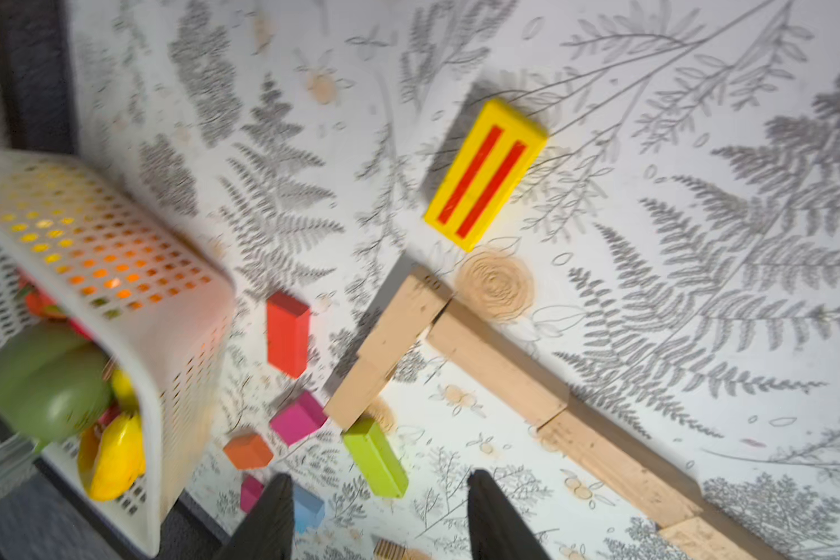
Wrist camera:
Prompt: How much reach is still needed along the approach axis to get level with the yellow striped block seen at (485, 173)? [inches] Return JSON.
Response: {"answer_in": 4.0}

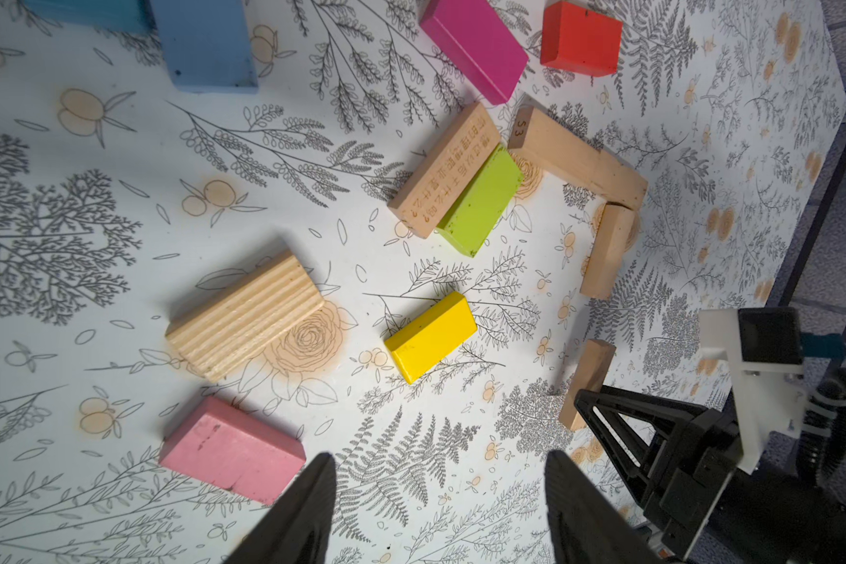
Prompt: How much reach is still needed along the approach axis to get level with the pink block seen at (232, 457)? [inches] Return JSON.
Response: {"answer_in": 1.7}

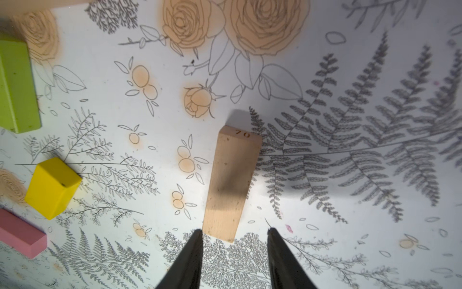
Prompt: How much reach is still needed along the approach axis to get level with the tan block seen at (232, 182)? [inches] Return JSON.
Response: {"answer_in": 0.7}

